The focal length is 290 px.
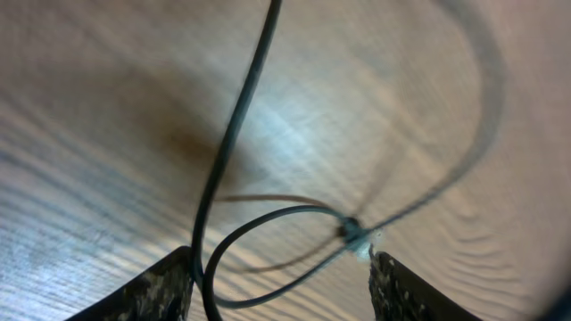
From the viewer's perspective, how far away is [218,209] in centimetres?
14.2

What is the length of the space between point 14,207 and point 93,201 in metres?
0.025

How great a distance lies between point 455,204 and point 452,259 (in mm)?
52

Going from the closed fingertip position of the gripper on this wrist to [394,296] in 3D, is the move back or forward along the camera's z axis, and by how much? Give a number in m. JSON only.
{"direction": "back", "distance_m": 0.020}

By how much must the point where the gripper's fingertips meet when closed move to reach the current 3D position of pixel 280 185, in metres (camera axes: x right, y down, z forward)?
(-0.002, -0.021, 0.057)

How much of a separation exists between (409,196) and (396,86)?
7.6 centimetres

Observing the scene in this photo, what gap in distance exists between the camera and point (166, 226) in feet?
0.441

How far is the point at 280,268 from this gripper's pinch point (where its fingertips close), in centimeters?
7.9

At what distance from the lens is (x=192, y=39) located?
11.7cm

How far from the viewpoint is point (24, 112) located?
10.3 centimetres

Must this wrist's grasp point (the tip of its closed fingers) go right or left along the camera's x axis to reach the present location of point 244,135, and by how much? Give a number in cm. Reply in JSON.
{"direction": "left", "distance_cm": 1.9}

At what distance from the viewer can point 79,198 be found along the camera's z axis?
0.384 feet

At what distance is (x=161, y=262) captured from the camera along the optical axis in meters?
0.079

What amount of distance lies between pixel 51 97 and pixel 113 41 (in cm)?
3.0

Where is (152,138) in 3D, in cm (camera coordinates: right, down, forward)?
(-5.6, -0.9, 12.2)

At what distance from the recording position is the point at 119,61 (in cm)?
11.0

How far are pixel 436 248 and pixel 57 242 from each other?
0.780 feet

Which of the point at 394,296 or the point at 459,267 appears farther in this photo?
the point at 459,267

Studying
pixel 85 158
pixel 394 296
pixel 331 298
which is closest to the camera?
pixel 394 296

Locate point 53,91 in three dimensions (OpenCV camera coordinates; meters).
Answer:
(-0.085, -0.025, 0.104)

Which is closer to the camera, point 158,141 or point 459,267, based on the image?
point 158,141

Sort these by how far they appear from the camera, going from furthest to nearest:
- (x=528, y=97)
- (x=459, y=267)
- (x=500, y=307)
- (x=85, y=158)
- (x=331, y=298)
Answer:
(x=500, y=307), (x=459, y=267), (x=528, y=97), (x=331, y=298), (x=85, y=158)

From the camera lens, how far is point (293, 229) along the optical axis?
164 mm

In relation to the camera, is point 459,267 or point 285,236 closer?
point 285,236

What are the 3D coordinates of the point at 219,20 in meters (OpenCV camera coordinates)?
(-0.027, -0.058, 0.119)

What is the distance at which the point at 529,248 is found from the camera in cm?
28.4

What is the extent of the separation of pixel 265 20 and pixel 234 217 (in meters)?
0.094
